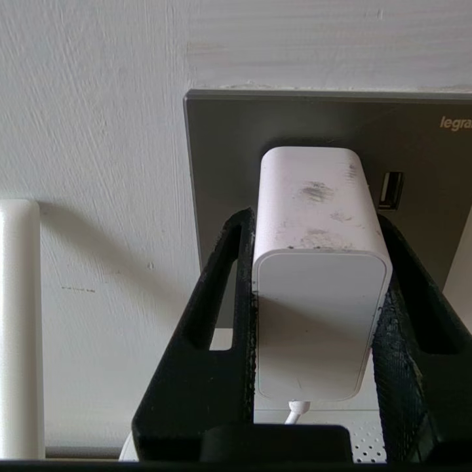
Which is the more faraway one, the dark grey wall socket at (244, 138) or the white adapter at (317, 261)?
The dark grey wall socket

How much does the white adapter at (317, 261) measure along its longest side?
2.8 inches

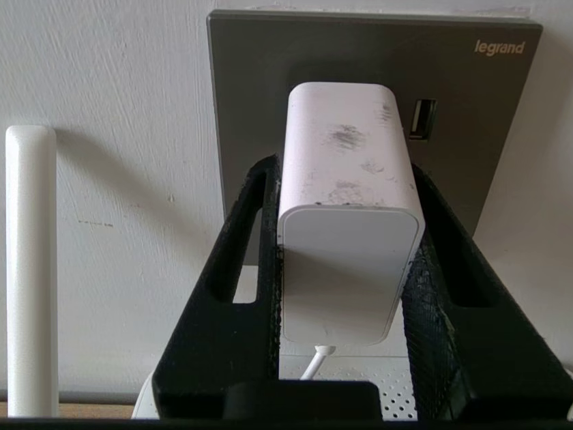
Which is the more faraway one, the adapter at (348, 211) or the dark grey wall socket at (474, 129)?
The dark grey wall socket

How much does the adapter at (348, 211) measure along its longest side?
2.8 inches

